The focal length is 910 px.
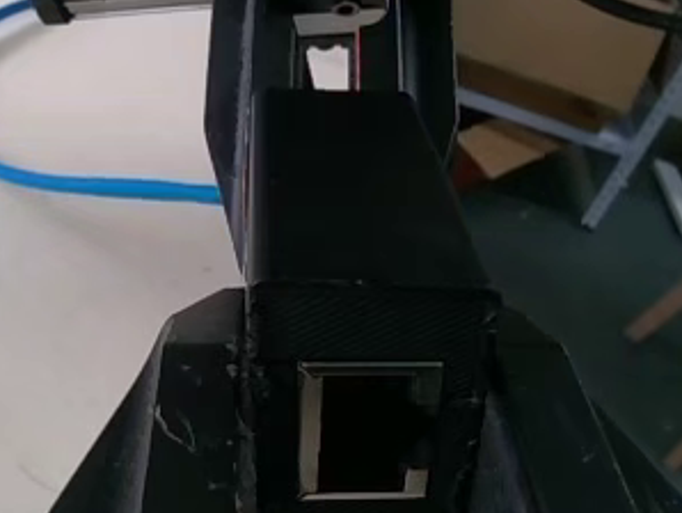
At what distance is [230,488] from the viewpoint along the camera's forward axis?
65 millimetres

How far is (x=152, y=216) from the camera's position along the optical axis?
0.308 meters

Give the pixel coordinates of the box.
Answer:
(557,26)

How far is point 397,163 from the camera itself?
0.097 m

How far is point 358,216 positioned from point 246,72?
5.0 centimetres

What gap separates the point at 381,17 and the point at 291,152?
0.147 feet

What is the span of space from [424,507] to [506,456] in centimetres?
1.3

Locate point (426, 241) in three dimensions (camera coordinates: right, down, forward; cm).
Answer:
(0.8, -0.1, 8.3)

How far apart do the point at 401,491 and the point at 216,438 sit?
2.0 cm

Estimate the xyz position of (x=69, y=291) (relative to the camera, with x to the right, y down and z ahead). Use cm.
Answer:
(-8.3, 1.1, 27.0)

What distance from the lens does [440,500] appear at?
3.18 inches

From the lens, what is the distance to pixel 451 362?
77 mm

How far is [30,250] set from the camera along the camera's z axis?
27.7 centimetres

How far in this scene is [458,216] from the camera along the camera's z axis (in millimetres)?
89

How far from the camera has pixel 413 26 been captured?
0.130m
